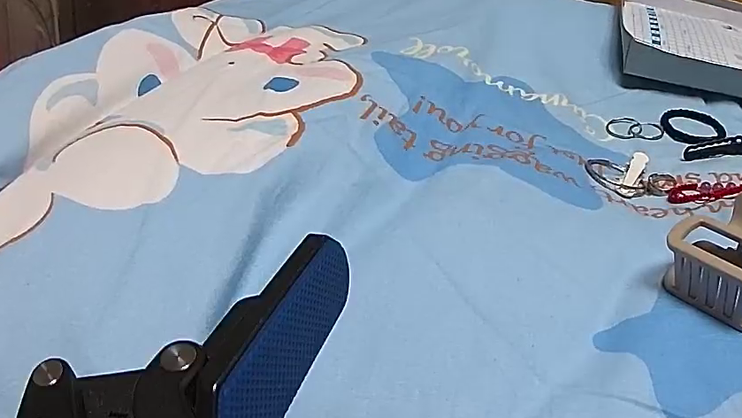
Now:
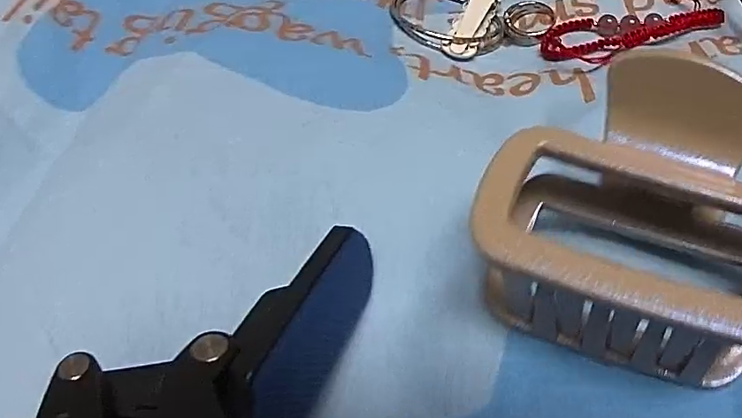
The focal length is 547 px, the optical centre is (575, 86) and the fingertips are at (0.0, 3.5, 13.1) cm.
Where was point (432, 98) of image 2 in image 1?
[615, 211]
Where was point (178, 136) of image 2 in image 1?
[497, 202]
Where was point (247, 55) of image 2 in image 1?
[523, 174]
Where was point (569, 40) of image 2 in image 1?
[683, 193]
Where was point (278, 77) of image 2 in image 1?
[542, 187]
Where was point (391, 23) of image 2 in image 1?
[587, 173]
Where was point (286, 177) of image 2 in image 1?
[554, 233]
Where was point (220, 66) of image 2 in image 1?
[512, 176]
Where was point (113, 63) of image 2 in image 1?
[430, 163]
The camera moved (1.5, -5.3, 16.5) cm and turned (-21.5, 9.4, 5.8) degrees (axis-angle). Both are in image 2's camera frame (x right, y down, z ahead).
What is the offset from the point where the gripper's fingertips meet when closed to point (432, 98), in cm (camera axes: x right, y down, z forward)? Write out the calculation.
Match in image 1: (615, 211)
Lens distortion: small
With the camera's turn undone = (615, 211) rotated by (21.5, -9.4, -5.8) degrees = (526, 3)
Disparity in y = 3 - 98 = -95 px
Pixels from centre = 3 - 86 = -83 px
Depth = (focal length · move down - pixels from centre · move ahead) / disparity = (547 · (-5.3) - (-83) · 16.5) / (-95) = (-2899.1 - (-1369.5)) / (-95) = -1529.6 / (-95) = 16.1 cm
Right of the camera = (x - centre x) · depth / focal length = (432 - 575) · 16.1 / 547 = -4.2 cm
Down from the camera = (y - centre y) · depth / focal length = (98 - 86) · 16.1 / 547 = 0.4 cm
From the fingertips = (right, down, depth) - fingertips = (-4.2, 0.4, 16.1) - (0.0, 3.5, 13.1) = (-4.2, -3.1, 3.0) cm
Between the fingers? no
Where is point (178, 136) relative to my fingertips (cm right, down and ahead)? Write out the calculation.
Match in image 1: (497, 202)
Lens distortion: too large to triangulate
Depth by eye ≈ 11.4 cm
Right of the camera ≈ -10.3 cm
Down from the camera ≈ 1.3 cm
From the fingertips = (right, down, depth) - fingertips = (-10.3, 1.3, 11.4) - (0.0, 3.5, 13.1) = (-10.3, -2.2, -1.7) cm
Between the fingers? no
